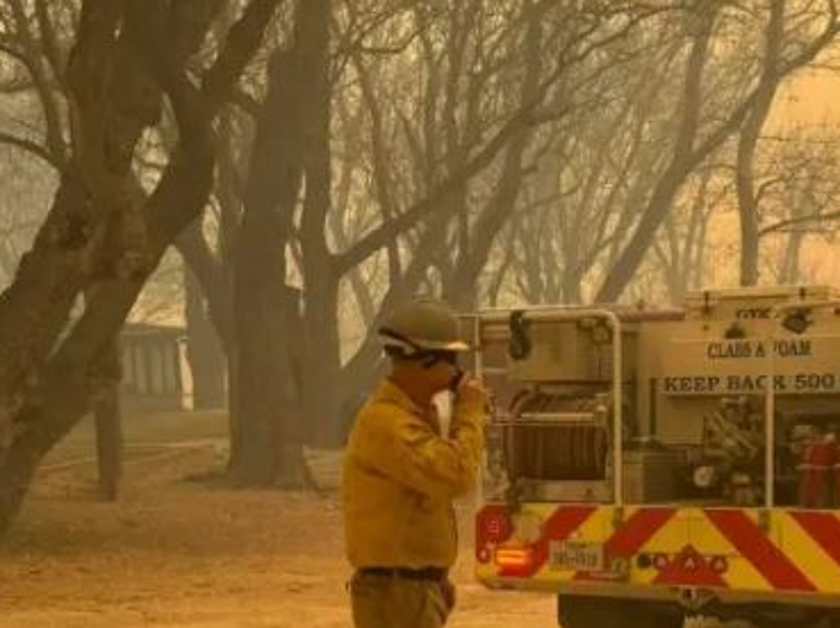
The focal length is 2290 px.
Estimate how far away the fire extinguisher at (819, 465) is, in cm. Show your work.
Opposite edges: (822, 432), (814, 507)
True span ≈ 38.1 cm
Apparent span = √((822 − 814)² + (507 − 432)²) = 75 px
Depth = focal length × true span ÷ apparent span = 2290 × 38.1 ÷ 75 = 1163.3 cm
